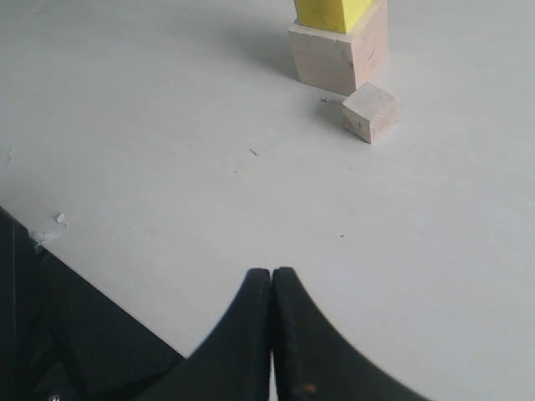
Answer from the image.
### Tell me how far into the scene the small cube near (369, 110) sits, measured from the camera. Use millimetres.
about 418 mm

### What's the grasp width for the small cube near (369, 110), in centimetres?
about 5 cm

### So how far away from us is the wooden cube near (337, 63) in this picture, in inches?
about 18 in

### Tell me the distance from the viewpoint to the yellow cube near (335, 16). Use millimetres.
about 418 mm

